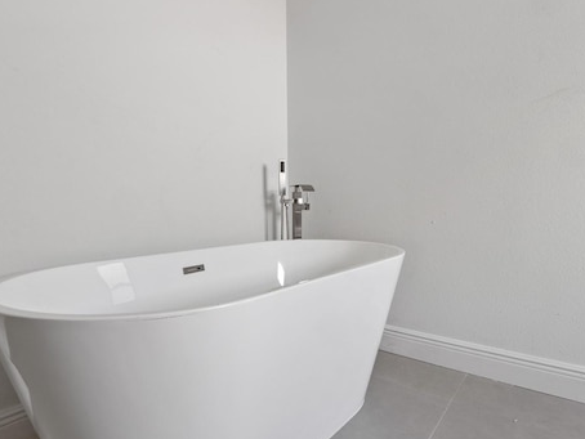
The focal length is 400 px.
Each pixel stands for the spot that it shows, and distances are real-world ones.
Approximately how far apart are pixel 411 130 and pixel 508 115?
366 mm

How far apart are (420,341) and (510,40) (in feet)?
4.10

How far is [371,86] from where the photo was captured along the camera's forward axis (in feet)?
5.92

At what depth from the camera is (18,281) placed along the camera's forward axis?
0.98 m

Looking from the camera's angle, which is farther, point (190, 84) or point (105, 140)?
point (190, 84)

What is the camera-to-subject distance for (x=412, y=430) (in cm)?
125

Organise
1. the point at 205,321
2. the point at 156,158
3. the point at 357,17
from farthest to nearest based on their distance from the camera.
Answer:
the point at 357,17
the point at 156,158
the point at 205,321

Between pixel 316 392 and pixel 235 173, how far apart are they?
1.08 metres

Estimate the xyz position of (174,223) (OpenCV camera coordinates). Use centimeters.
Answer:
(-48, 1, 157)

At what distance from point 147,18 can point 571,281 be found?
1796 mm

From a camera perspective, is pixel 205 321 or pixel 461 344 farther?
pixel 461 344

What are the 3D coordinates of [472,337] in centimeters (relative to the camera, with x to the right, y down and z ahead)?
(71, 47, 162)

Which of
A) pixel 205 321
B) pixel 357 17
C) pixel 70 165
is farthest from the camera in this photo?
pixel 357 17

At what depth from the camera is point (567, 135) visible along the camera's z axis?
1.37 m

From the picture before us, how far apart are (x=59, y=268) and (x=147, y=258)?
27 centimetres

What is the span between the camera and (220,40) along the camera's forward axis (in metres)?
1.74

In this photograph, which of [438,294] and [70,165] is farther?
[438,294]

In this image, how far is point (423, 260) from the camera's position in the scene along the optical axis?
5.61ft

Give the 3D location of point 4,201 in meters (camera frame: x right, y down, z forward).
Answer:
(-0.83, -0.05, 1.10)

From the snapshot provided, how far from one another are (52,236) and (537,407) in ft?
5.51

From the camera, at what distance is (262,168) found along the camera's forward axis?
1.99m

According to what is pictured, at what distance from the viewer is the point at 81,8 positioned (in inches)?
49.0

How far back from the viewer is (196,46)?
1634mm
